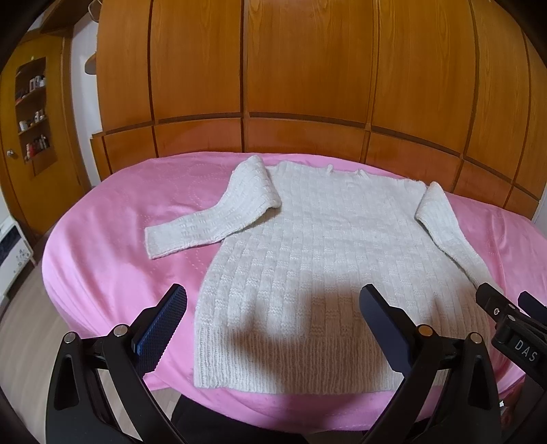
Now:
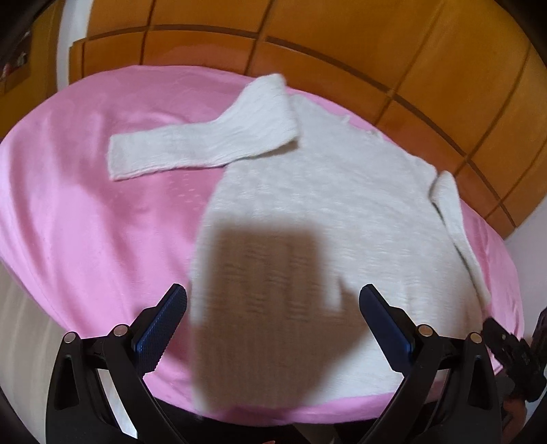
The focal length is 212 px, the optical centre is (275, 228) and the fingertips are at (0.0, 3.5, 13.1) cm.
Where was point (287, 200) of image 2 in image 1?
[262, 257]
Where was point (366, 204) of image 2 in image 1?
[336, 244]
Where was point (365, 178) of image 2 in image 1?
[340, 221]
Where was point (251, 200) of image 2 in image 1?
[235, 262]
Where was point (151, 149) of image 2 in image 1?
[172, 236]
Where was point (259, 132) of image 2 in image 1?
[244, 210]
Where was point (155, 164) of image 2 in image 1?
[176, 246]
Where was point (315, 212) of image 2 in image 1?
[284, 261]
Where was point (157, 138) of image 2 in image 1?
[176, 228]
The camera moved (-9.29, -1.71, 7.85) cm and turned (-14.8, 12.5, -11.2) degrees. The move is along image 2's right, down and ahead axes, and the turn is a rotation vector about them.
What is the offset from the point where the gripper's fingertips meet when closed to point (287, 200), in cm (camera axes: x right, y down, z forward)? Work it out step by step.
In image 1: (262, 257)
Lens distortion: small
With the camera's turn undone = (262, 257) rotated by (14.8, -12.5, 11.2) degrees = (214, 194)
Parallax in x = 214 - 287 = -73 px
Pixels from centre = 214 - 275 = -61 px
Depth = (focal length * move right - pixels from centre * move ahead) / parallax = (212 * (-9.29) - (-61) * 7.85) / (-73) = (-1969.48 - (-478.85)) / (-73) = -1490.63 / (-73) = 20.4 cm
Right of the camera = (x - centre x) * depth / focal length = (287 - 275) * 20.4 / 212 = 1.2 cm
Down from the camera = (y - centre y) * depth / focal length = (200 - 228) * 20.4 / 212 = -2.7 cm
From the fingertips = (right, down, depth) - fingertips = (1.2, -2.7, 20.4) - (0.0, 3.5, 13.1) = (1.2, -6.2, 7.3) cm
Would closing now pinch that exact spot? no
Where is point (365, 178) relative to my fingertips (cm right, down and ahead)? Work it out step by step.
In image 1: (340, 221)
Lens distortion: too large to triangulate
Estimated depth: about 29.6 cm
Right of the camera: about 13.7 cm
Down from the camera: about -7.6 cm
From the fingertips = (right, down, depth) - fingertips = (13.7, -7.6, 29.6) - (0.0, 3.5, 13.1) = (13.7, -11.1, 16.5) cm
Would closing now pinch that exact spot? no
